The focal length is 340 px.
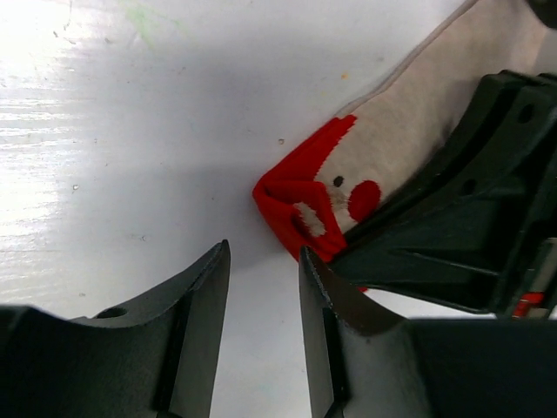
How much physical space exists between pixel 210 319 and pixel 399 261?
102mm

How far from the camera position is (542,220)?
0.444 ft

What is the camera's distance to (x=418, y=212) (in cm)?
15.5

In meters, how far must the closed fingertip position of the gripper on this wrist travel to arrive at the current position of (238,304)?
0.05

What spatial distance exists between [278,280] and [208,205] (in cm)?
6.1

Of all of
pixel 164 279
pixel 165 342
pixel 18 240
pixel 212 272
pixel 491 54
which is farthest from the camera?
pixel 491 54

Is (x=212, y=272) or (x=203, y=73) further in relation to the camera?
(x=203, y=73)

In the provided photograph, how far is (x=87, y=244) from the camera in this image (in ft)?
0.47

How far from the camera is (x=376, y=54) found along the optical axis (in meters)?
0.17

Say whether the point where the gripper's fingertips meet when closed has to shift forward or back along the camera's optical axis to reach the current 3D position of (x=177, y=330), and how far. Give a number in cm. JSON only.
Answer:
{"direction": "back", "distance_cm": 7.5}

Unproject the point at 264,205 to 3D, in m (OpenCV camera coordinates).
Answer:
(-0.006, -0.003, 0.158)

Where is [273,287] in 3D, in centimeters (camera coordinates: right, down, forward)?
(-0.2, 4.2, 18.9)

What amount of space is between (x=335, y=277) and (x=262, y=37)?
0.339ft

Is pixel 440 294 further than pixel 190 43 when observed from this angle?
Yes

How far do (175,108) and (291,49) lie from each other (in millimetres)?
56

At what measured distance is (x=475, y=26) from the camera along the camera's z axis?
182mm

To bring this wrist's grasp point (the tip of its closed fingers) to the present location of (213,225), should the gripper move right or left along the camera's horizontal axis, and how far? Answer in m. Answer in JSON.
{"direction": "left", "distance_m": 0.024}

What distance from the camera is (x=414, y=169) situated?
7.27 inches

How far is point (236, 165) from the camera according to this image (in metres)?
0.16

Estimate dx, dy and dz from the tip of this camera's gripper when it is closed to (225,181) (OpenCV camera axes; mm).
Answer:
(-18, -31, 8)

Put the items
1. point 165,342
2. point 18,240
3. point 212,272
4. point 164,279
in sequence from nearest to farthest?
point 165,342, point 212,272, point 18,240, point 164,279

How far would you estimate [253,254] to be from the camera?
17.6cm

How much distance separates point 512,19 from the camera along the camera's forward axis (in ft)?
0.62

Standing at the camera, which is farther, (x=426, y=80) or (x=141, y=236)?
(x=426, y=80)

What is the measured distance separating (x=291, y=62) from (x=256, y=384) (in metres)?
0.18

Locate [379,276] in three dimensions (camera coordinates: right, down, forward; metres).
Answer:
(0.052, 0.033, 0.173)

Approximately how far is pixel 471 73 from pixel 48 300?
0.790ft
